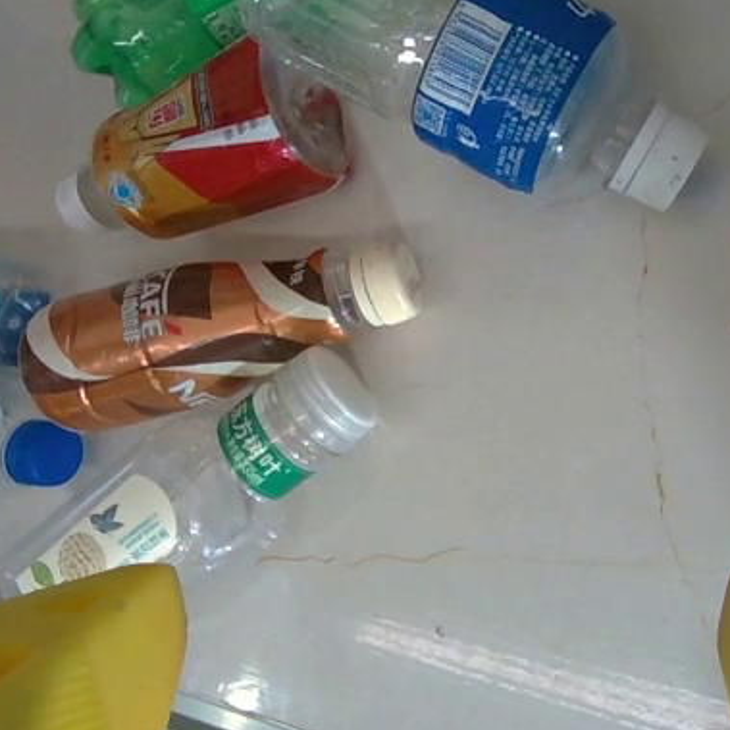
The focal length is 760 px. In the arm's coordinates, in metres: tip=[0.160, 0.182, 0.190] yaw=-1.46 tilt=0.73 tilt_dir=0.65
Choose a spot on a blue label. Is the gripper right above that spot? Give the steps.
Blue label: pixel (517, 41)
Going straight down, the gripper lands at: (670, 503)
Gap right in the image ≈ -0.030 m
Gap up in the image ≈ 0.139 m
Image right, in the arm's axes = (cos(yaw), sin(yaw)) = (cos(-1.46), sin(-1.46)) = (0.111, -0.994)
Image up, in the arm's axes = (-sin(yaw), cos(yaw)) = (0.994, 0.111)
Move = gap right × image right + gap up × image up = -0.030 × (0.111, -0.994) + 0.139 × (0.994, 0.111) = (0.135, 0.045) m
Goal = tip + move = (0.160, 0.182) + (0.135, 0.045) = (0.295, 0.227) m
Length of the move = √(0.135² + 0.045²) = 0.142 m
Lined up (within 0.02 m)? 0.142 ≥ 0.02, so no
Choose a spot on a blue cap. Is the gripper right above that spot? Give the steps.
Blue cap: pixel (43, 451)
Going straight down, the gripper lands at: (670, 503)
Gap right in the image ≈ -0.269 m
Gap up in the image ≈ 0.015 m
Image right, in the arm's axes = (cos(yaw), sin(yaw)) = (cos(-1.46), sin(-1.46)) = (0.111, -0.994)
Image up, in the arm's axes = (-sin(yaw), cos(yaw)) = (0.994, 0.111)
Move = gap right × image right + gap up × image up = -0.269 × (0.111, -0.994) + 0.015 × (0.994, 0.111) = (-0.015, 0.269) m
Goal = tip + move = (0.160, 0.182) + (-0.015, 0.269) = (0.145, 0.451) m
Length of the move = √((-0.015)² + 0.269²) = 0.269 m
Lined up (within 0.02 m)? 0.269 ≥ 0.02, so no
